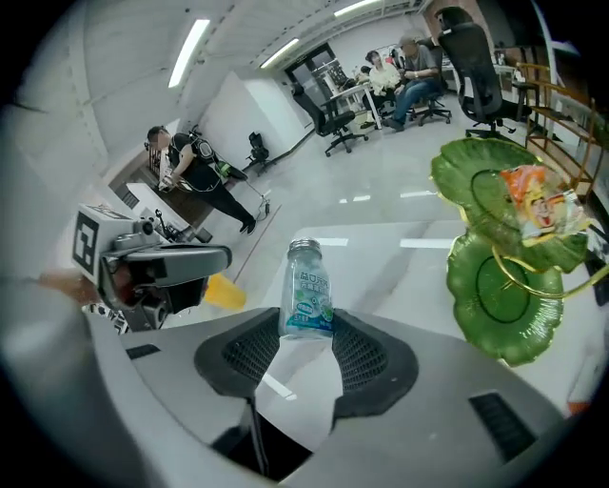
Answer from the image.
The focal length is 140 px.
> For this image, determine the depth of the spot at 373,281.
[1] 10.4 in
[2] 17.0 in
1
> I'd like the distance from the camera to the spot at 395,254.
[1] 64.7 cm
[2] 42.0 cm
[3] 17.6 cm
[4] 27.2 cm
4
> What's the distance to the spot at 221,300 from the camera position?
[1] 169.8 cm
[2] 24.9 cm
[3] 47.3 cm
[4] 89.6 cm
4
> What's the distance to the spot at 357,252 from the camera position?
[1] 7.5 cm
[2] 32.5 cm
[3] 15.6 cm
2
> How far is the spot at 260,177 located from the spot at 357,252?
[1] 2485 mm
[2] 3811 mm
2
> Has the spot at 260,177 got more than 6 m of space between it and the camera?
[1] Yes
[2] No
2
